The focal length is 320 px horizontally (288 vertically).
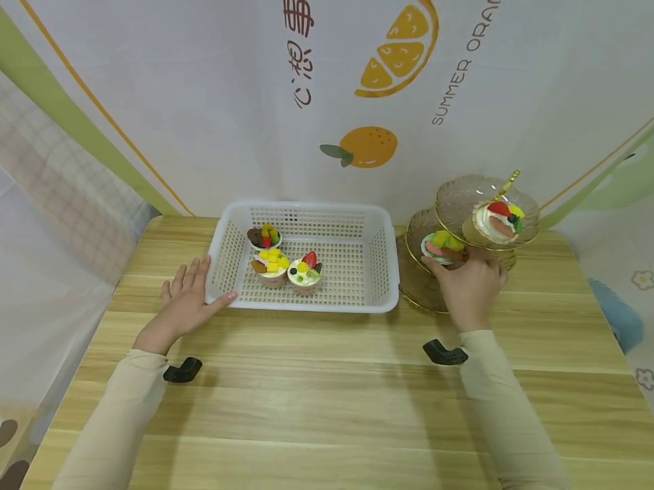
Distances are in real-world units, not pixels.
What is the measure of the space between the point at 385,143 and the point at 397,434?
20.68 inches

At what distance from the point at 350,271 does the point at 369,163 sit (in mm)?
262

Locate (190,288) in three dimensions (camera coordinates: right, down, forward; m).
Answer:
(-0.229, 0.082, 0.534)

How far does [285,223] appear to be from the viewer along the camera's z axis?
71.0cm

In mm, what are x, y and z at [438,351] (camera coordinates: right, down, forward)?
(159, 170, 461)

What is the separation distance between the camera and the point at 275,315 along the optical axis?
64.5 cm

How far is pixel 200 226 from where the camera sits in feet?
2.51

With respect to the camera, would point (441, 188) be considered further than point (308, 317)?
No

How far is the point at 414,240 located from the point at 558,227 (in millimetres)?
395

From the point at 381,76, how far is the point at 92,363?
701 mm

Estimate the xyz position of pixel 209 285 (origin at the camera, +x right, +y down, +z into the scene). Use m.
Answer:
(-0.208, 0.081, 0.565)

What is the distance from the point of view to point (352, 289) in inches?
26.44

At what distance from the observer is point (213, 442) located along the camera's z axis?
0.50m

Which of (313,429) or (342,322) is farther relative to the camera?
(342,322)

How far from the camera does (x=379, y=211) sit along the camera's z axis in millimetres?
677

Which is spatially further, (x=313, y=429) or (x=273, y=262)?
(x=273, y=262)

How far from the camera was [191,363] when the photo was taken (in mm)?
474

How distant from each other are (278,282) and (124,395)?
12.68 inches

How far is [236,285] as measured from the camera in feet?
2.14

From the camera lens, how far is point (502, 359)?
44.2 centimetres

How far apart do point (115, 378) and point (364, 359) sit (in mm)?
391
